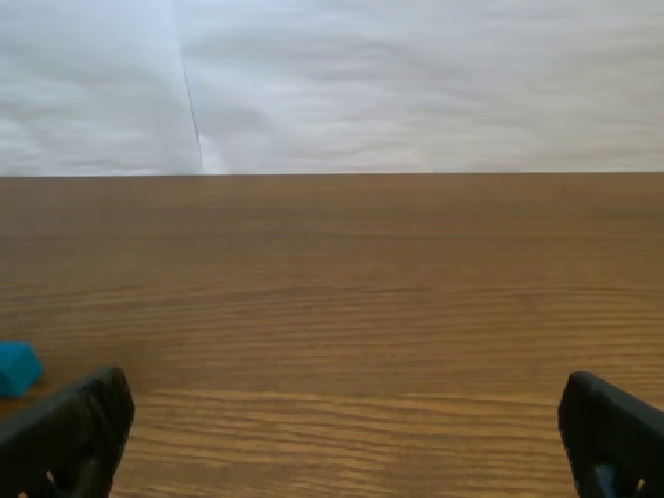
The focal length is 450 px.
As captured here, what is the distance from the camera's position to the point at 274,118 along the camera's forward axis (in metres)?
0.604

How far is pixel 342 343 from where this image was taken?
35.4 centimetres

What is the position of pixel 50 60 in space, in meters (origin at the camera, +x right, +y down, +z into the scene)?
(-0.360, -0.242, 0.586)

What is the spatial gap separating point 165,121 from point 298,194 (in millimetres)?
211

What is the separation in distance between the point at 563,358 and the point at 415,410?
12.3 centimetres

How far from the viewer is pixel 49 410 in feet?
0.259

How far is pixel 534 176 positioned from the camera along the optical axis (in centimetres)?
60.4

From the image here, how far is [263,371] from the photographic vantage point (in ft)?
1.093

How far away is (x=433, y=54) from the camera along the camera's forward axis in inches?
21.48

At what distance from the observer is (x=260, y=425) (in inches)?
11.54

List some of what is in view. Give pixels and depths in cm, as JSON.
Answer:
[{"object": "blue cube", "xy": [7, 370], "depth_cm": 31.3}]

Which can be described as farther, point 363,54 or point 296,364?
point 363,54

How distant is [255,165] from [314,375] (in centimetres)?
39.1

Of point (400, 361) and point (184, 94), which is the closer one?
point (400, 361)

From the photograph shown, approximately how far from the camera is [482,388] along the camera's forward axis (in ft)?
1.017

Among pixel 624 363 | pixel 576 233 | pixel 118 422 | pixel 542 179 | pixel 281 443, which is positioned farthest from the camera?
pixel 542 179

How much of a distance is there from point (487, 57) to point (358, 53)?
155mm

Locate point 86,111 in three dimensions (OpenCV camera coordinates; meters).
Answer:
(-0.333, -0.187, 0.620)
